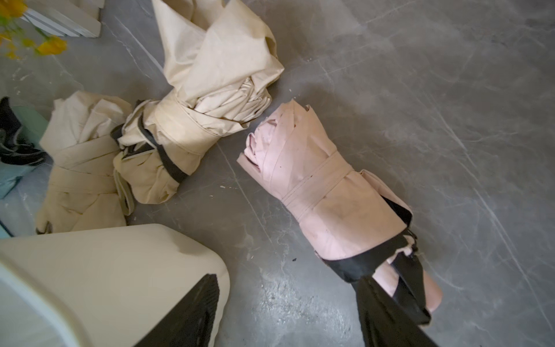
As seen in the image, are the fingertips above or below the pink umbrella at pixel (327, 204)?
In the image, the fingertips are below the pink umbrella at pixel (327, 204).
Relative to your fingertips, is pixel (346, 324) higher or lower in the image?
Pixel (346, 324) is lower in the image.
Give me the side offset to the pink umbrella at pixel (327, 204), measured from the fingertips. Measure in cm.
Roughly 3.2cm to the right for the pink umbrella at pixel (327, 204).
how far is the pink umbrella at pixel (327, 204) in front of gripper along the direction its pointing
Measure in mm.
Roughly 59mm.
